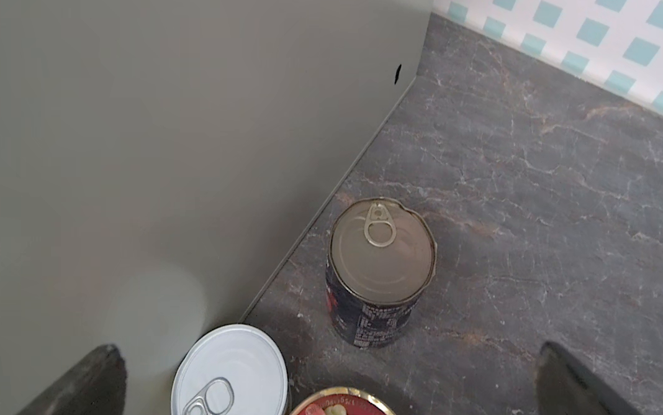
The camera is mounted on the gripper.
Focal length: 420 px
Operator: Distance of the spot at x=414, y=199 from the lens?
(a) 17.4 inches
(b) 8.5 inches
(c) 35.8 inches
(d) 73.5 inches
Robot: (a) 17.4 inches
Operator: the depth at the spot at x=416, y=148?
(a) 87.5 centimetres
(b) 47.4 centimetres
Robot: (b) 47.4 centimetres
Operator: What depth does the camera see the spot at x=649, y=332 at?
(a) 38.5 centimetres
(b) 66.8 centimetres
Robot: (a) 38.5 centimetres
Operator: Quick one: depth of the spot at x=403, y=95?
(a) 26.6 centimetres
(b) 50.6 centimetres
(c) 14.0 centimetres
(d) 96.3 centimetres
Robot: (b) 50.6 centimetres
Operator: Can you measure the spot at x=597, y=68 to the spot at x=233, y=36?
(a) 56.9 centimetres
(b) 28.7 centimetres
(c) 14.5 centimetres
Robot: (a) 56.9 centimetres
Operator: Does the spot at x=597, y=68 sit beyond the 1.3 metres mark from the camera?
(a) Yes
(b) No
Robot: (b) No
